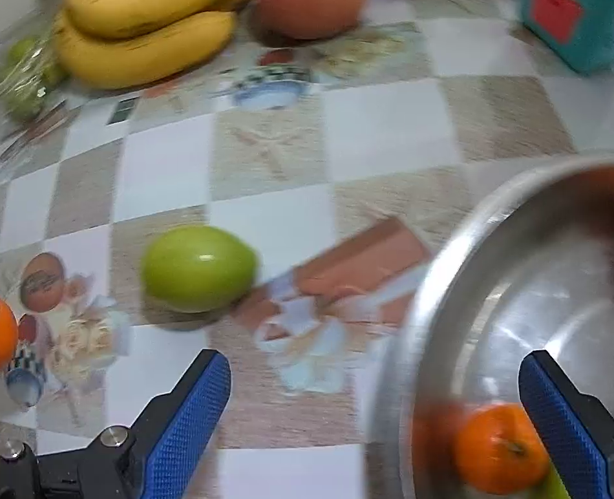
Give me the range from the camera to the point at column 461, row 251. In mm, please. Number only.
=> 138
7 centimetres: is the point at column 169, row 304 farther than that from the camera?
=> yes
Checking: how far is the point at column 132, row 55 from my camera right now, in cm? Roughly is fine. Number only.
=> 24
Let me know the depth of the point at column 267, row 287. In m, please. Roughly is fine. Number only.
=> 0.18
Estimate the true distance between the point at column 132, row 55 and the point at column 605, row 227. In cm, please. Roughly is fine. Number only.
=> 31
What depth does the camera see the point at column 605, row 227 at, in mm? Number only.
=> 150
